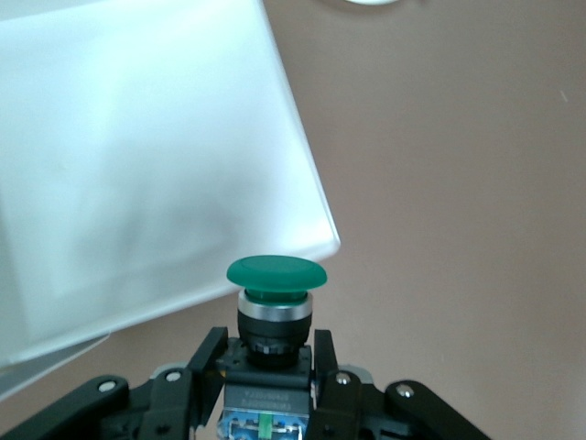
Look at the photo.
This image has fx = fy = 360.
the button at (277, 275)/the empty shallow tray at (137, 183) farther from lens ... empty shallow tray
